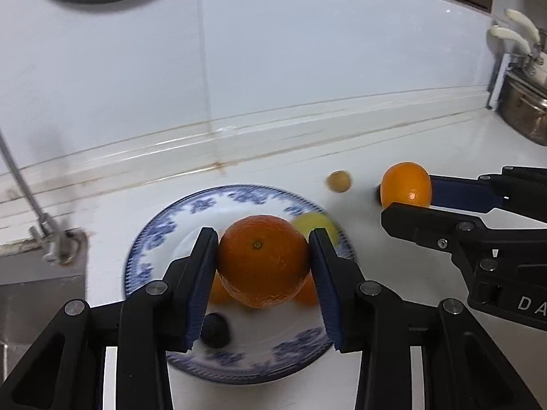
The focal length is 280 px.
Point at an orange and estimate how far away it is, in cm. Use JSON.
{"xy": [262, 252], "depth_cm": 10.4}
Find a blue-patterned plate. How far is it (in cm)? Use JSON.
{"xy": [275, 342], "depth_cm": 19.3}
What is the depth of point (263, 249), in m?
0.104
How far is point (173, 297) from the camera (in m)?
0.076
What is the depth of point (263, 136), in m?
0.383
